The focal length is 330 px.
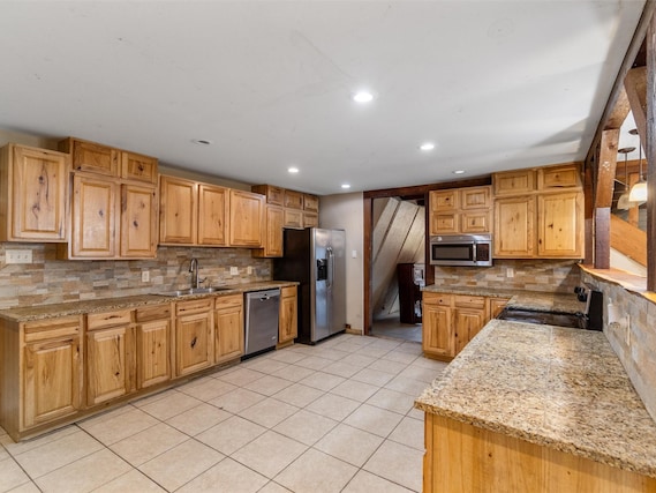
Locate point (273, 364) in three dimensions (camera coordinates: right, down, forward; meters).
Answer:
(-0.65, 1.40, 3.92)

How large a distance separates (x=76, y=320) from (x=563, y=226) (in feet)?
15.4

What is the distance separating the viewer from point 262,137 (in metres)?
2.81

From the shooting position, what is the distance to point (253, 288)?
4.20 metres

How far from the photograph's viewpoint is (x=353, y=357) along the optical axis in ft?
13.6

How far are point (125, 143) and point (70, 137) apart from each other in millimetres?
387

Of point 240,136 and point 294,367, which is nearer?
point 240,136

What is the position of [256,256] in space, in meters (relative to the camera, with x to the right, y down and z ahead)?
(-1.04, 0.15, 4.81)

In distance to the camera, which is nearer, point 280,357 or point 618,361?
point 618,361

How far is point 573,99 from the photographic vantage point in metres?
2.05

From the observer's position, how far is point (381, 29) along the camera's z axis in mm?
1425

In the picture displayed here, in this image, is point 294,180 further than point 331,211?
No

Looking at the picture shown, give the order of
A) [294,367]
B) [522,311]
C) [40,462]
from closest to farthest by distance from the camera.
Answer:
[40,462] < [522,311] < [294,367]

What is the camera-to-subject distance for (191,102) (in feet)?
7.02

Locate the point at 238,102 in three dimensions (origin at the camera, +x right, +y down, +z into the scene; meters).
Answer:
(-0.58, -0.94, 2.14)

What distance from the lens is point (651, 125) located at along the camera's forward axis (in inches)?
47.4

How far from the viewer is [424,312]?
4.13 metres

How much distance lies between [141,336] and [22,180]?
60.4 inches

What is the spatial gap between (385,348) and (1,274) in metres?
4.06

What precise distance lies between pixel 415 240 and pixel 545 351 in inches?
222

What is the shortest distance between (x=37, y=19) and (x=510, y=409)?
7.67ft

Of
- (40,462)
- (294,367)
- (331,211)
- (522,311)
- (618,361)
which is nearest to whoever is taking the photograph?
(618,361)

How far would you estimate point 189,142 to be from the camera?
2951mm
